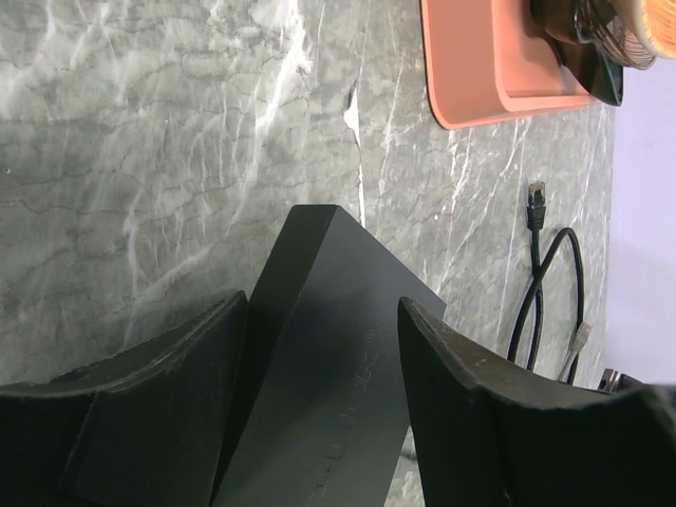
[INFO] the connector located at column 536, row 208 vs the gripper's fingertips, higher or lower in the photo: Higher.
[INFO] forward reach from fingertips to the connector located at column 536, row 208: 18.1 cm.
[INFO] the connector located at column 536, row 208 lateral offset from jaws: Right 17.7 cm.
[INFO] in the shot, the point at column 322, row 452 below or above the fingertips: Below.
